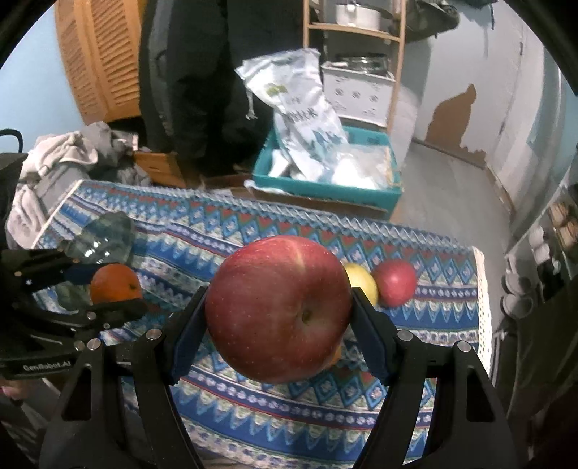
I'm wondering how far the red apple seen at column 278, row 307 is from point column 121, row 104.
107.3cm
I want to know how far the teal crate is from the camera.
47.5cm
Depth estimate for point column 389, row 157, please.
40.4cm
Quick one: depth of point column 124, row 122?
84.2cm
